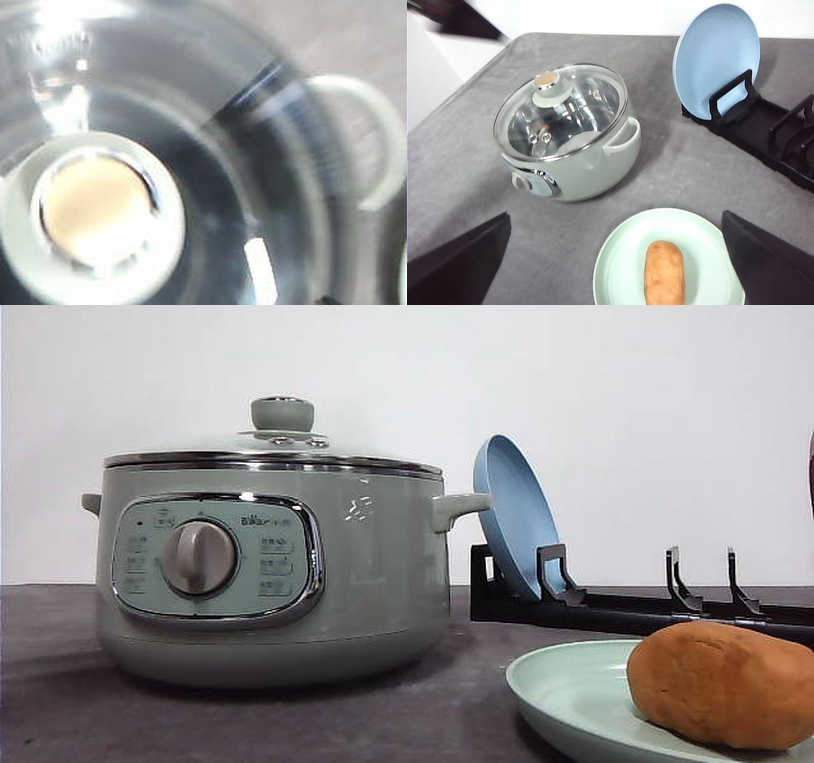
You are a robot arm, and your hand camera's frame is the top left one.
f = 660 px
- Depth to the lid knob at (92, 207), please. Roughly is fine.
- 23 cm from the camera.
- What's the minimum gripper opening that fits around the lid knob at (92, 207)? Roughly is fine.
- 4 cm or so.
